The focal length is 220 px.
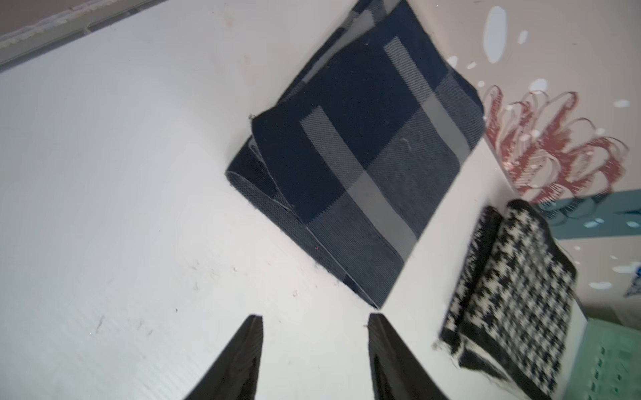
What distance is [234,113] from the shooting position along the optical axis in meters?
0.218

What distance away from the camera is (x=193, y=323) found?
192mm

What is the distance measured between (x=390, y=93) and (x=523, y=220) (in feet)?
0.780

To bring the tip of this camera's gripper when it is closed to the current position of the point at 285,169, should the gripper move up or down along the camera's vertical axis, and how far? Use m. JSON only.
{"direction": "up", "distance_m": 0.074}

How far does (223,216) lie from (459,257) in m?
0.312

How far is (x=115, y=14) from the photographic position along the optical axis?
192 millimetres

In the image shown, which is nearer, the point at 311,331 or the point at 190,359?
the point at 190,359

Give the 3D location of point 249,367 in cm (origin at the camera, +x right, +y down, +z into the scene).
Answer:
(-2.3, 5.5, 7.7)

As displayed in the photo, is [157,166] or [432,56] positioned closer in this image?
[157,166]

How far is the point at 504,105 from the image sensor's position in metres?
0.351

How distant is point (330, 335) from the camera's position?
0.774 feet

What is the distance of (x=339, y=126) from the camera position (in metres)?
0.234

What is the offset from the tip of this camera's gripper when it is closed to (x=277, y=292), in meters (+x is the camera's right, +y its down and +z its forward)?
(-0.039, 0.039, 0.124)

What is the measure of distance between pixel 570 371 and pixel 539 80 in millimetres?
467

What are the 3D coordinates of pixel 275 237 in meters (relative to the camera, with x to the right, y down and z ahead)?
(-0.041, 0.039, 0.223)

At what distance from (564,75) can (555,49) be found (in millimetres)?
34

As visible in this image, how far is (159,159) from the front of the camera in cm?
19.2

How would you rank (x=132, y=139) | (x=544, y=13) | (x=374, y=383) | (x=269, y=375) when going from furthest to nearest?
(x=544, y=13), (x=269, y=375), (x=132, y=139), (x=374, y=383)

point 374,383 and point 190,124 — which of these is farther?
point 190,124

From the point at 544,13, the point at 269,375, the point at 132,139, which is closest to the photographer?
the point at 132,139

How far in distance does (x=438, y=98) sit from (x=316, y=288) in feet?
0.881

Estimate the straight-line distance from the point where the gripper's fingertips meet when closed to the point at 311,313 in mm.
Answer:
149

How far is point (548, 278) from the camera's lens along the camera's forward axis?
31.4cm

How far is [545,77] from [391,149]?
9.84 inches

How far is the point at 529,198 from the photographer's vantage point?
1.340 ft

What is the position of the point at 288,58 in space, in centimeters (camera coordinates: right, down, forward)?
(-3.1, -14.0, 24.3)

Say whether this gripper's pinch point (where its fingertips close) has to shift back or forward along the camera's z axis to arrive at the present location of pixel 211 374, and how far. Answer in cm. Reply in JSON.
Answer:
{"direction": "back", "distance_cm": 3.2}
